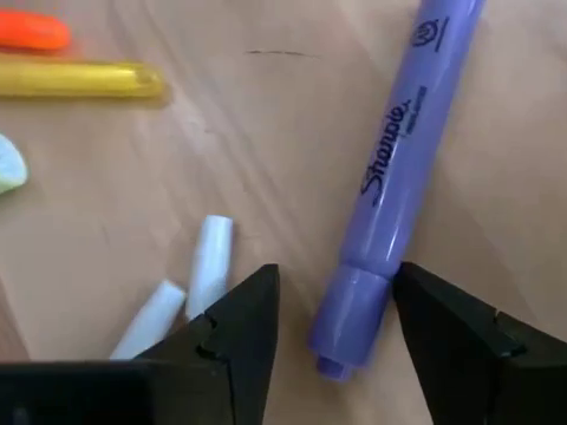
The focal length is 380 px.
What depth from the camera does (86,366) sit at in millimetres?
38

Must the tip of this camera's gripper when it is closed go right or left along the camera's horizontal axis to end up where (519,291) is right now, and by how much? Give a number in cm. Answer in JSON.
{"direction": "right", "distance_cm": 5.0}

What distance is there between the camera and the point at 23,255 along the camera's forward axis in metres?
0.120

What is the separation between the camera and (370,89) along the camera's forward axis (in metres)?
0.118

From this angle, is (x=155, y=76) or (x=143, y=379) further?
(x=155, y=76)

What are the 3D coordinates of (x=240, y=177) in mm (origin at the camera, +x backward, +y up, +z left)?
(-117, 11, 13)

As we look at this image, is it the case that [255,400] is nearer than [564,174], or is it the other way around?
[255,400]

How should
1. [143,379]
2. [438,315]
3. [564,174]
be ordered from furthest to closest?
[564,174] → [438,315] → [143,379]

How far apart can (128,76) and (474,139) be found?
10.7cm

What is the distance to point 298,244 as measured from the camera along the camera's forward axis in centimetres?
11.2

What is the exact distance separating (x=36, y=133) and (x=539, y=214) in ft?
0.514

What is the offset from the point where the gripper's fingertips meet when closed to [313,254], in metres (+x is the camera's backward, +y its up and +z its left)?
(-0.003, 0.006, 0.008)

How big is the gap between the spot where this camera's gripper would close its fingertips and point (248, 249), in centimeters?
2.9

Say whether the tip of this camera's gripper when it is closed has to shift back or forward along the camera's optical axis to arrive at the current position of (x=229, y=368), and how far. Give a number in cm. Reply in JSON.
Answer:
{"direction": "back", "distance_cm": 4.7}

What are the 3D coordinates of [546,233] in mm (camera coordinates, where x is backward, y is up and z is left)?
(-106, -6, -76)

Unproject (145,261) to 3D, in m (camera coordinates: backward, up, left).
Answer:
(-0.116, -0.015, 0.041)

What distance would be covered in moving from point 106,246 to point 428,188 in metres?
0.098

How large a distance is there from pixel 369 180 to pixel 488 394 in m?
0.059

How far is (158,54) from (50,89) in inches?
1.36

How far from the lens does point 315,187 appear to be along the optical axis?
11.5 centimetres

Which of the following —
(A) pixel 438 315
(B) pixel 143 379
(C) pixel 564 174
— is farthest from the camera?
(C) pixel 564 174

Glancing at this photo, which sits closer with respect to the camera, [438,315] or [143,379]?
[143,379]

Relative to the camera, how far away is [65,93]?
0.402 feet

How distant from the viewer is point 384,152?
103 millimetres

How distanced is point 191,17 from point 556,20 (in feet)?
0.387

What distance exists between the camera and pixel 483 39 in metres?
0.117

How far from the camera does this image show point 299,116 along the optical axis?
11.9 centimetres
